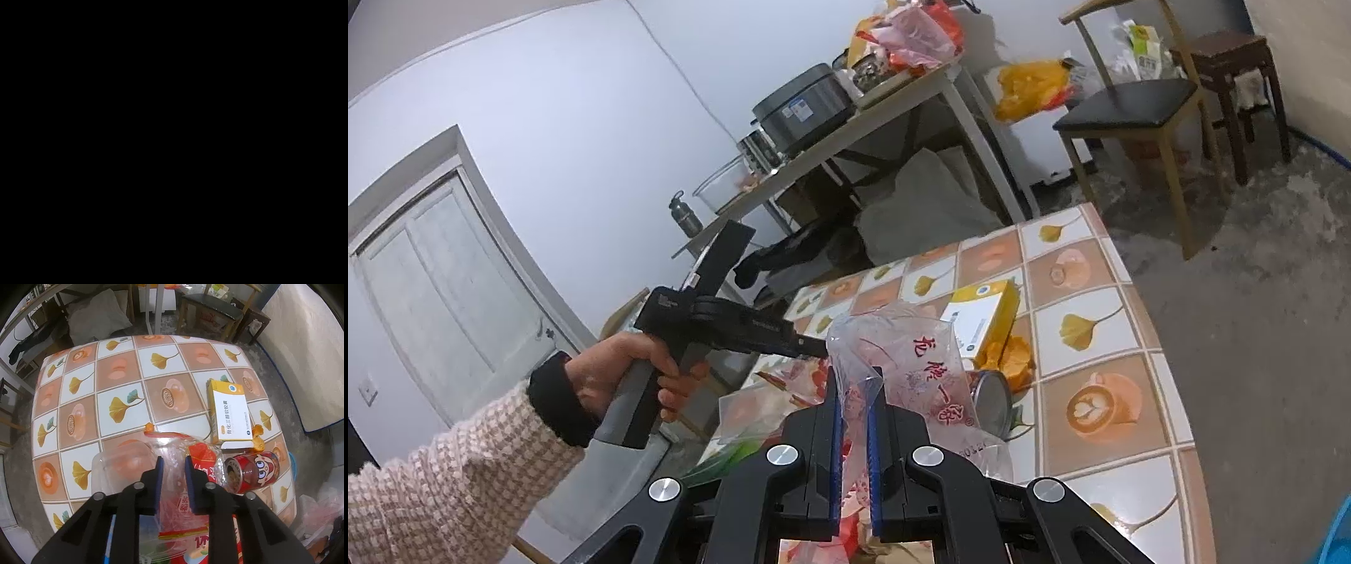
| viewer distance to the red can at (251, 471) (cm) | 15.3 |
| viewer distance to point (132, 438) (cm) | 21.1 |
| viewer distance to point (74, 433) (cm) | 19.9 |
